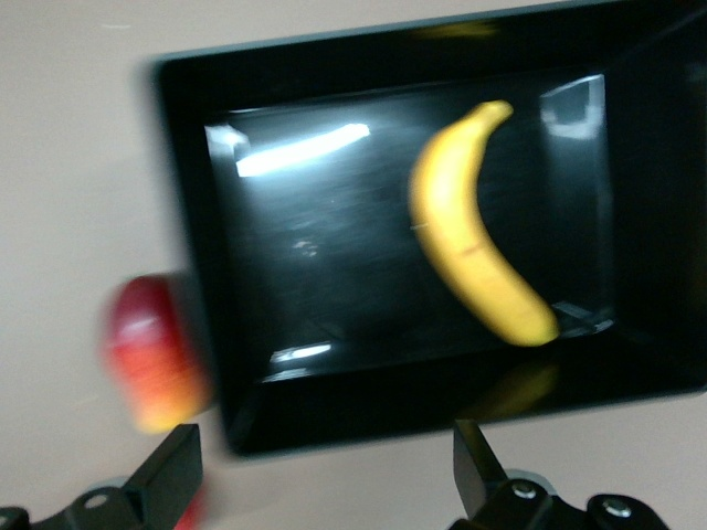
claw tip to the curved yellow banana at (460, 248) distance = 19.1 cm.
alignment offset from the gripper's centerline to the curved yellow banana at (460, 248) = Right: 8.6 cm, up: 6.4 cm.
